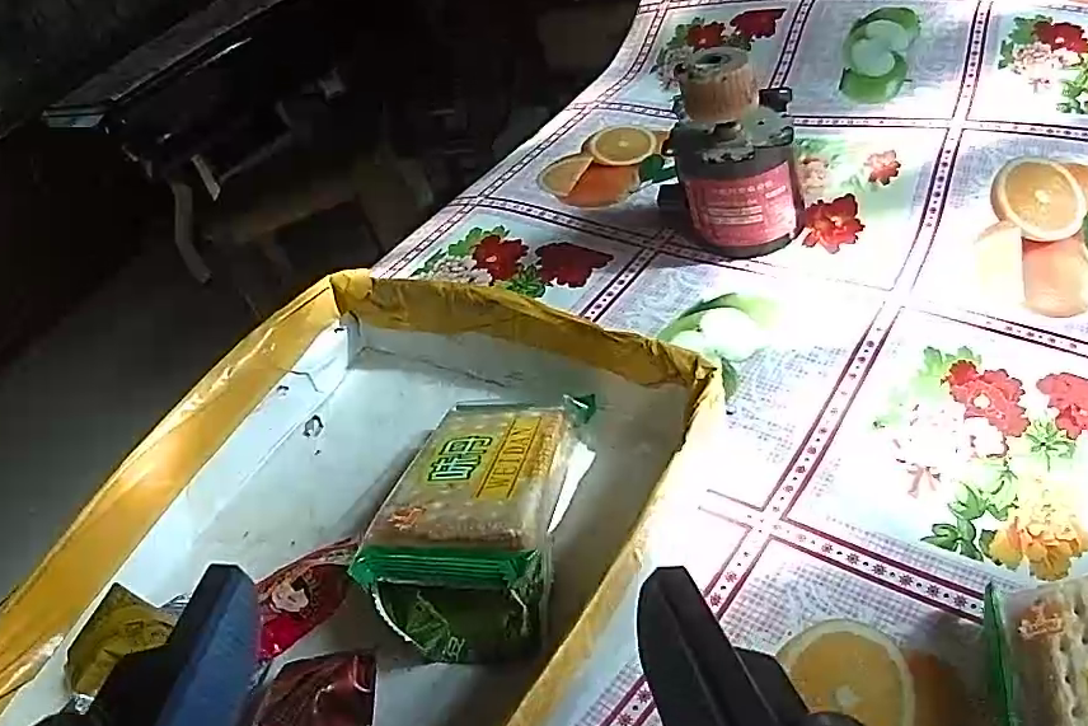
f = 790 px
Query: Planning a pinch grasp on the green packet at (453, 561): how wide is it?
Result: Looks like 5.1 centimetres.
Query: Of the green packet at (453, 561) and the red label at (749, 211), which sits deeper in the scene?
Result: Looks like the red label.
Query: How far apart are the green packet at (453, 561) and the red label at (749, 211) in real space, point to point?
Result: approx 20.7 centimetres
